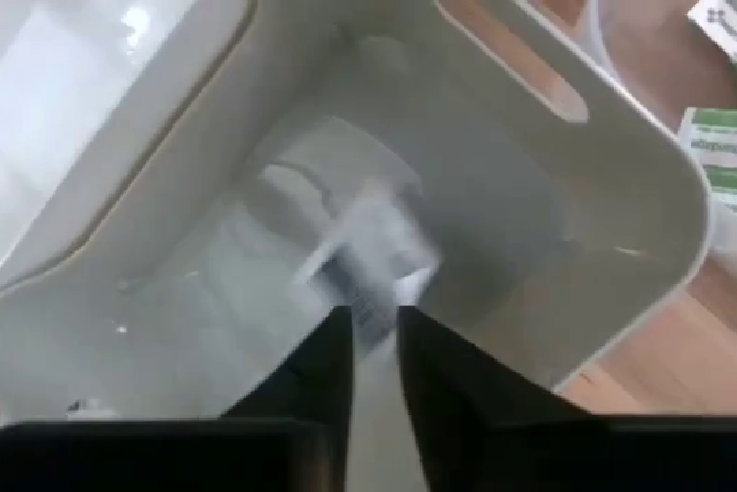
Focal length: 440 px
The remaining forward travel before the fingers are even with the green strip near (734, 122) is 6.2 centimetres.
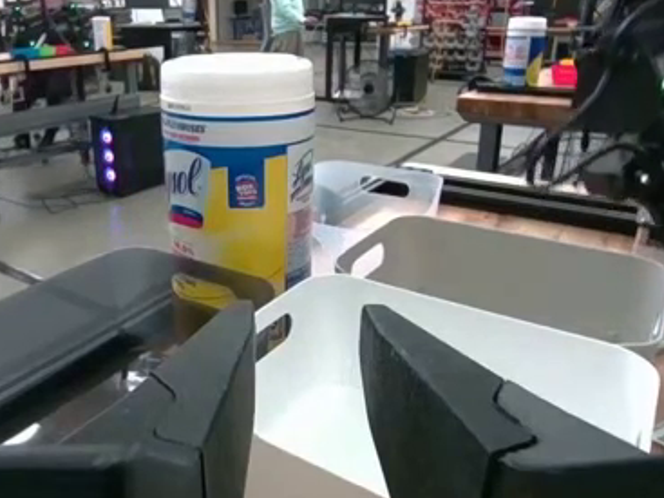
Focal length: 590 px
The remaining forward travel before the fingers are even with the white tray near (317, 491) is 11.2 centimetres.
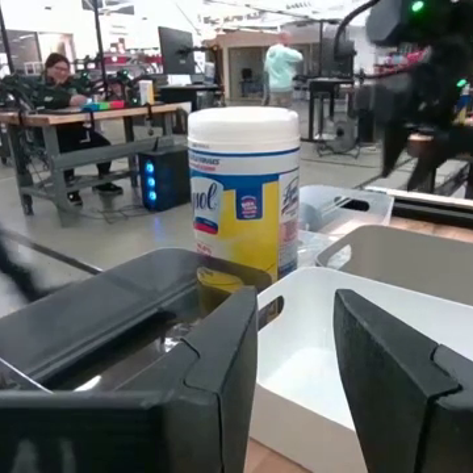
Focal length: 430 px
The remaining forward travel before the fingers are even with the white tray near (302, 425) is 11.1 centimetres.
